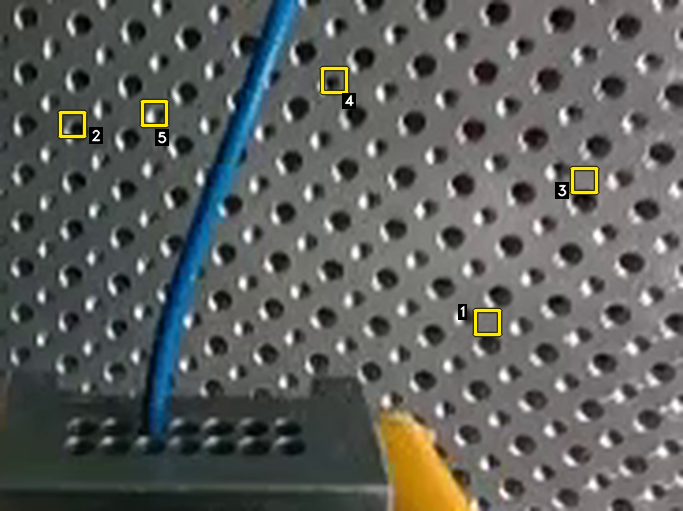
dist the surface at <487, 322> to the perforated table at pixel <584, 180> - 6.2 centimetres.
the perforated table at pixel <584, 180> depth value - 40.0 centimetres.
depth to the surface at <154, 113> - 40.6 centimetres.
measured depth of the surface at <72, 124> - 40.8 centimetres.
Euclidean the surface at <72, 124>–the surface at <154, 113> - 3.2 centimetres.
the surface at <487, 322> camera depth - 42.3 centimetres.
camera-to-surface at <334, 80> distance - 39.6 centimetres.
